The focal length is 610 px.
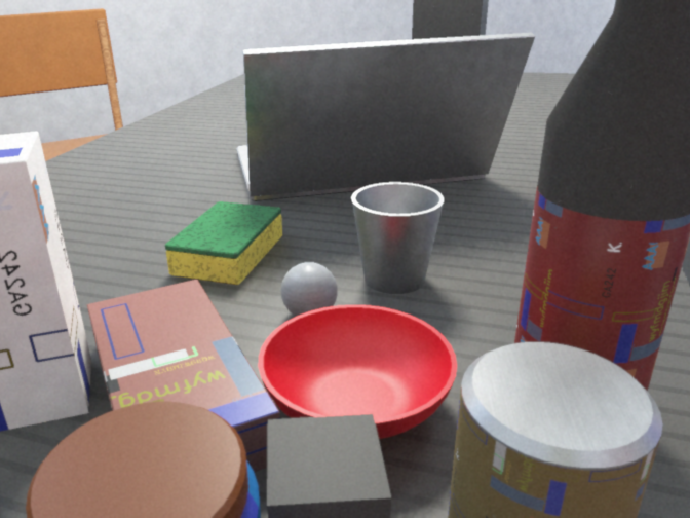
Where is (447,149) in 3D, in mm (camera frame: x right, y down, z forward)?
(122, -132, 742)

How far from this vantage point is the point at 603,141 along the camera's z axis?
28.6 cm

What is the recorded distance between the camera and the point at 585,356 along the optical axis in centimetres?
26.7

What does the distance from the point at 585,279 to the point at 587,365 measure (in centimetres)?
6.7

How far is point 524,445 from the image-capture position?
223 mm

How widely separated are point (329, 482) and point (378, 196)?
323 mm

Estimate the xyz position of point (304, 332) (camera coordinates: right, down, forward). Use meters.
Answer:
(-0.029, 0.052, 0.434)

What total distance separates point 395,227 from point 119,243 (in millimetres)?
311

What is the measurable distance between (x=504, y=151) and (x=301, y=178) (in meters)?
0.34

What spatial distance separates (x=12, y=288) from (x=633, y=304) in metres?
0.34

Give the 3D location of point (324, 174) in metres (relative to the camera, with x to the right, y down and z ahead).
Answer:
(-0.024, -0.101, 0.727)

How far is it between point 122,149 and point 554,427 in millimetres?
863

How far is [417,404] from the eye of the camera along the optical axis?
39.3cm

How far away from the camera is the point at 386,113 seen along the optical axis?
68.1 centimetres

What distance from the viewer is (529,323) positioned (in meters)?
0.35

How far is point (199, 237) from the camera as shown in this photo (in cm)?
56.2

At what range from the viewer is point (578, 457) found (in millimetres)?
217

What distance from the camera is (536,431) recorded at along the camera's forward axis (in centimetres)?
22.6
